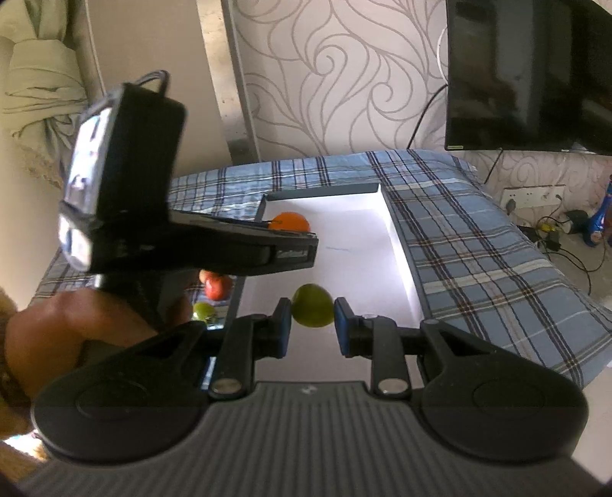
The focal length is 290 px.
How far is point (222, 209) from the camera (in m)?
0.464
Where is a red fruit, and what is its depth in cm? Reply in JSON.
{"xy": [217, 289], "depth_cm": 29.3}
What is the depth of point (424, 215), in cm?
38.5
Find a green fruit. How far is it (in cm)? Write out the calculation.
Pixel: (311, 302)
Edge pixels: (312, 283), (312, 327)
Span in pixels = 327 - 283 = 44 px
Physical span ≈ 2.3 cm
Depth = focal length * physical span / span in pixels = 290 * 2.3 / 44 = 15.2 cm
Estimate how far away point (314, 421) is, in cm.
4.6
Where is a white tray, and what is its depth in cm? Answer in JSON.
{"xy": [362, 264], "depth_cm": 32.3}
